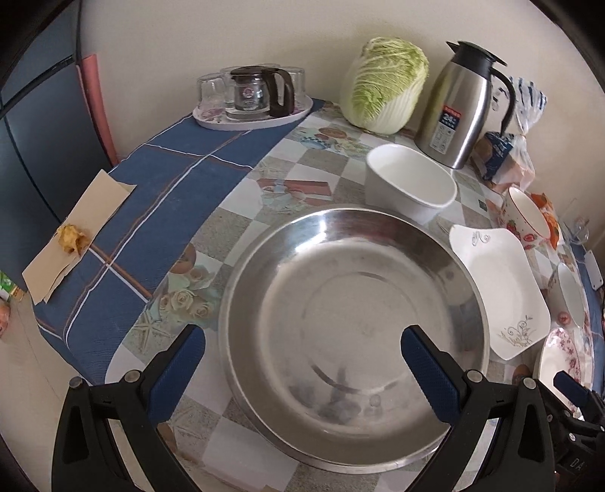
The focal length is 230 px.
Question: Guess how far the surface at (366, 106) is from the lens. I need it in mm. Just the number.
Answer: 333

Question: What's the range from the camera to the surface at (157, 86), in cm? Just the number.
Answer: 56.1

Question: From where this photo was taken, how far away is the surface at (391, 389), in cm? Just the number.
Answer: 16.0

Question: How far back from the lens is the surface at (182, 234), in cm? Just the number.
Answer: 23.3

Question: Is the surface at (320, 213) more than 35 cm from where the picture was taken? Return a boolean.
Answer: False

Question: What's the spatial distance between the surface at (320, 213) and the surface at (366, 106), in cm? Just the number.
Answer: 27.2

